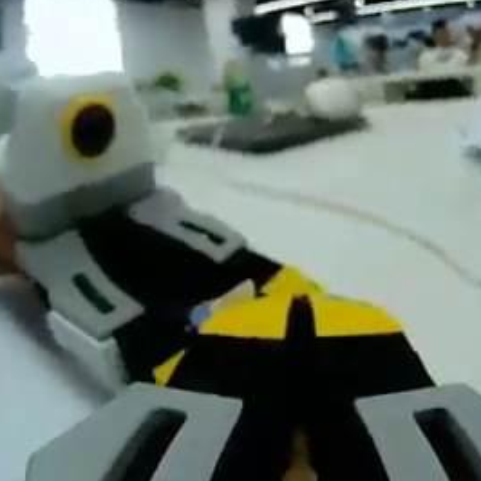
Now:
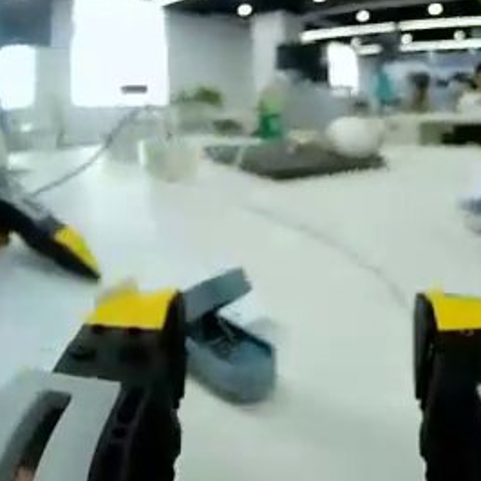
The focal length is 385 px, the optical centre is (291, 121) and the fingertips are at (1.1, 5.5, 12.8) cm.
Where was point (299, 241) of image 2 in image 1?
[304, 212]
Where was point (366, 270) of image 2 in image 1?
[394, 233]
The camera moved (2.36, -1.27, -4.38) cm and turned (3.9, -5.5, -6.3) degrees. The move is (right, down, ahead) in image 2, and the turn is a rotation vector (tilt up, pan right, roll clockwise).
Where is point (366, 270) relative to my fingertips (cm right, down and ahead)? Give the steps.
Match in image 1: (394, 233)
Lens distortion: noticeable, but triangulation still works here
Without the rotation = (394, 233) rotated by (-3.9, 5.5, 6.3) degrees = (422, 279)
Disparity in x = 422 − 366 = 56 px
Pixels from centre = 422 − 291 = 131 px
Depth = (focal length × move right − pixels from centre × move ahead) ÷ disparity = (385 × 2.36 − 131 × (-4.38)) ÷ 56 = (908.6 − (-573.78)) ÷ 56 = 1482.38 ÷ 56 = 26.5 cm
Right of the camera ≈ 5.5 cm
Down from the camera ≈ 11.0 cm
From the fingertips = (right, down, depth) − fingertips = (5.5, 11.0, 26.5) − (1.1, 5.5, 12.8) = (4.4, 5.5, 13.7) cm
Between the fingers? no
